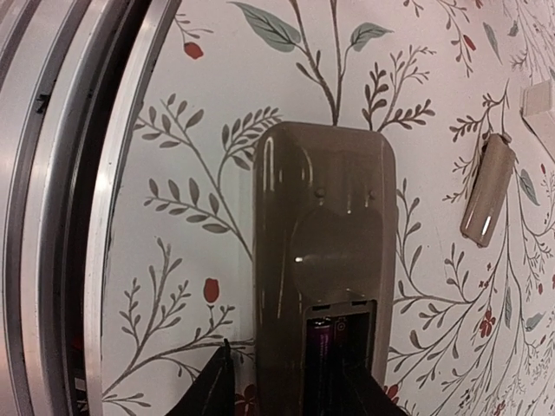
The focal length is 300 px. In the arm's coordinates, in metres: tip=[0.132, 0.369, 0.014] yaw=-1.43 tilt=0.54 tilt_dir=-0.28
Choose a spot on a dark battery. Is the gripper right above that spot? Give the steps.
Dark battery: pixel (321, 327)
Where the gripper would land: (282, 357)
Error right in the picture ~ 0.008 m
Error up in the picture ~ 0.016 m
Picture right, in the arm's axes = (cos(yaw), sin(yaw)) = (cos(-1.43), sin(-1.43)) = (0.140, -0.990)
Picture up, in the arm's axes = (-sin(yaw), cos(yaw)) = (0.990, 0.140)
Move = error right * picture right + error up * picture up = 0.008 * (0.140, -0.990) + 0.016 * (0.990, 0.140) = (0.017, -0.006) m
Goal = tip + move = (0.132, 0.369) + (0.017, -0.006) = (0.149, 0.363) m
Distance to move = sqrt(0.017**2 + (-0.006)**2) = 0.018 m
Lined up (within 0.02 m)? 0.018 < 0.02, so yes
